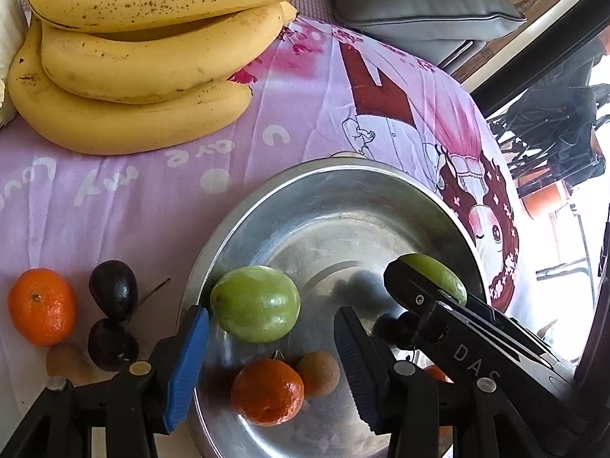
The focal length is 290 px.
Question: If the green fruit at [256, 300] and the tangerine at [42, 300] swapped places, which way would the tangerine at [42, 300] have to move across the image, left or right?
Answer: right

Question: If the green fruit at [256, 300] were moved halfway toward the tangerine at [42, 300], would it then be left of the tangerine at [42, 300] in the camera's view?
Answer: no

